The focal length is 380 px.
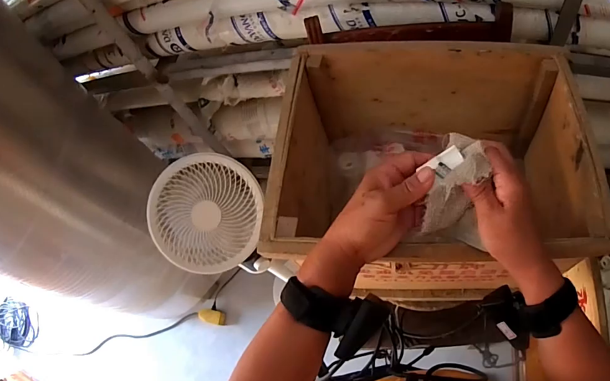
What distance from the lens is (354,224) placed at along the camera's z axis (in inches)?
13.48

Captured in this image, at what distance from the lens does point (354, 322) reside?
0.35 m

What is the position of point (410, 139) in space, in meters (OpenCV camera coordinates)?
(0.174, -0.086, 0.617)

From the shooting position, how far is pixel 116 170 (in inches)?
36.68

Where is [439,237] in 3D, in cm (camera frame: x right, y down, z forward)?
(13.8, 4.9, 37.7)

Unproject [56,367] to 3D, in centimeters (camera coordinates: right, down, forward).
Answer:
(-126.3, 83.5, 144.2)

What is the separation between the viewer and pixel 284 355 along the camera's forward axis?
331 millimetres

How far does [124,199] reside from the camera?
37.69 inches

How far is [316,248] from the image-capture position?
355mm

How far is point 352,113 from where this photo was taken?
65.4 centimetres

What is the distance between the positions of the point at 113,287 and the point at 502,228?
3.524ft

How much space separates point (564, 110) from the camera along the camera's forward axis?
430 millimetres

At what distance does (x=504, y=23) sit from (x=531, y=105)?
204 millimetres

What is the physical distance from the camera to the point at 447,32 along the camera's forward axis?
65.0 centimetres
